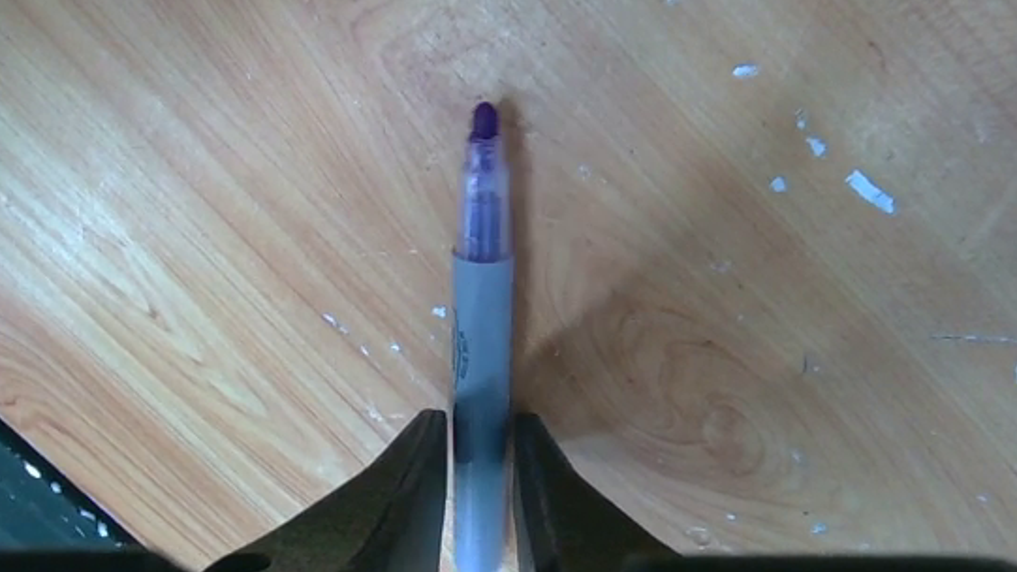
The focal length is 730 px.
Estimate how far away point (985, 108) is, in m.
0.100
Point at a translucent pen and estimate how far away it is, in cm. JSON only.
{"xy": [485, 209], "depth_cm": 12.7}
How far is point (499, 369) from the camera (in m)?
0.140
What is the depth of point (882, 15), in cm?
9.9
